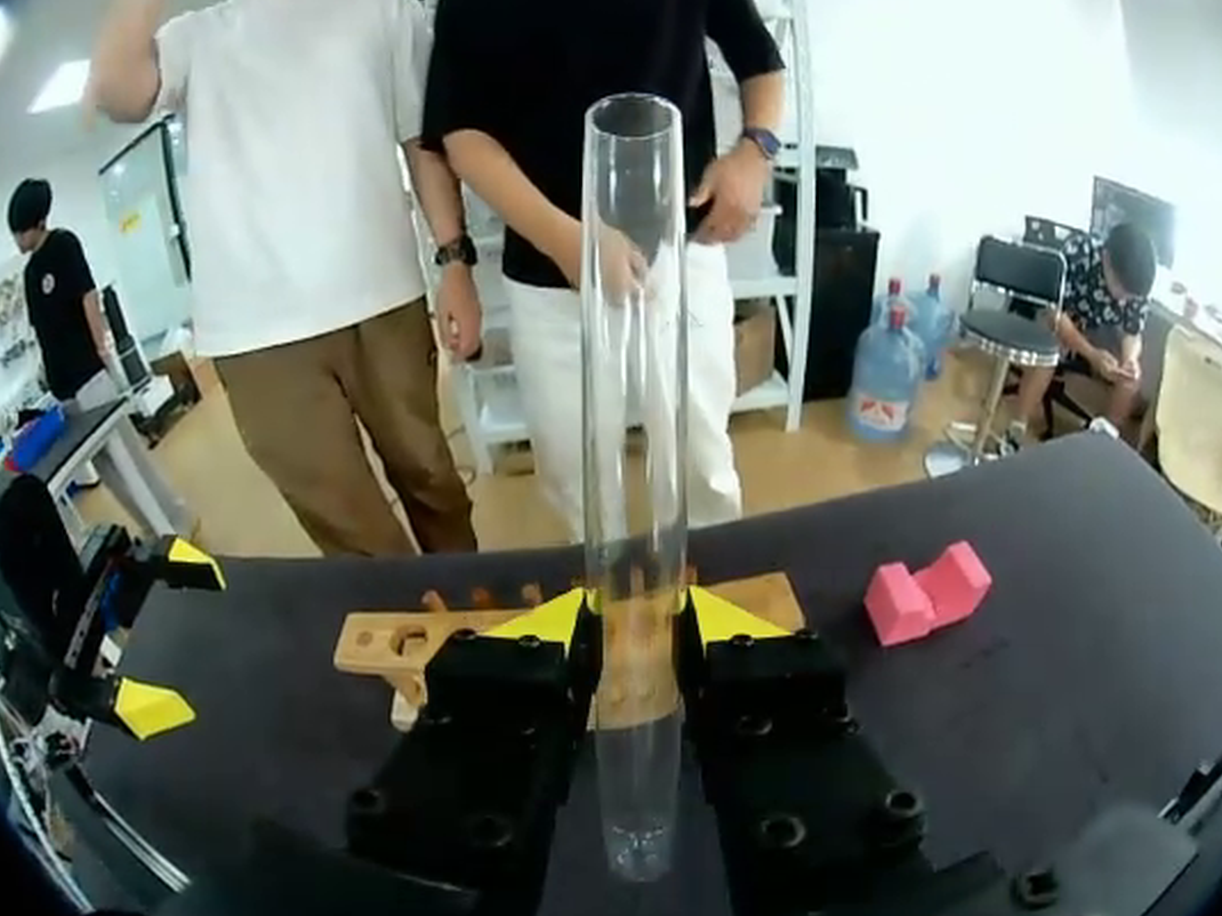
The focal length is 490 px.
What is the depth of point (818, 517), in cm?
38.1
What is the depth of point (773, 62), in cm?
56.7
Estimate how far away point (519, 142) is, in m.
0.535
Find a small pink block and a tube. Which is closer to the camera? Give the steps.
Small pink block: pixel (901, 615), depth ≈ 25.3 cm
Tube: pixel (631, 286), depth ≈ 9.0 cm
Comparison: 9.0 < 25.3
Closer to the camera: tube
